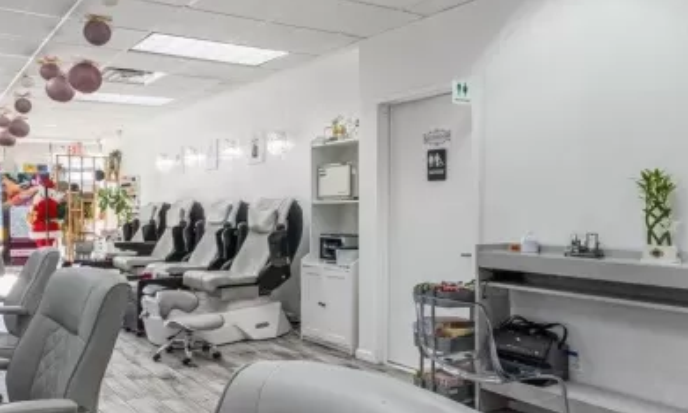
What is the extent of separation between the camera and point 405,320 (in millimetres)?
5363

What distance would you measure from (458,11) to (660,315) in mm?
2529

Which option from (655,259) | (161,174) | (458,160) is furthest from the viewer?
(161,174)

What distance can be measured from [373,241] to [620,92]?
7.58ft

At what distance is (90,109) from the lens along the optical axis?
8.98m

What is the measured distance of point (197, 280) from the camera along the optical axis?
5971mm

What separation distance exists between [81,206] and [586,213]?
1056cm

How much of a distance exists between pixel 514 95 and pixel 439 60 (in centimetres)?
78

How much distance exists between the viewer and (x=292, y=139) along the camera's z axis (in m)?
6.95

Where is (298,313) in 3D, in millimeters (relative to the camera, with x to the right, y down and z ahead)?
(-556, 1224, 6929)

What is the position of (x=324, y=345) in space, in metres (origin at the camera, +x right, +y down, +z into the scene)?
(-0.22, 1.37, 6.00)

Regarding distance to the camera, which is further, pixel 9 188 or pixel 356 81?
pixel 9 188

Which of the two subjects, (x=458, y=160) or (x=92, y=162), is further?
(x=92, y=162)

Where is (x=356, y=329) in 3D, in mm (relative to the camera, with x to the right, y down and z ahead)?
(80, 1134, 5668)

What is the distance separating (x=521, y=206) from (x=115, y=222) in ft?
32.3

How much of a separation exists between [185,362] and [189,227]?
2929 millimetres

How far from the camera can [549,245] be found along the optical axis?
420 centimetres

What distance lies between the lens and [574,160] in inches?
161

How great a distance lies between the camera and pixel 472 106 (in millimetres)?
4674

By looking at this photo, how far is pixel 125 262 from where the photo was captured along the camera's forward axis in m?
7.25

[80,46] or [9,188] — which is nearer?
[80,46]

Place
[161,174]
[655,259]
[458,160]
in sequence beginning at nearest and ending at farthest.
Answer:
1. [655,259]
2. [458,160]
3. [161,174]

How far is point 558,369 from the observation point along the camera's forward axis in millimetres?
3921
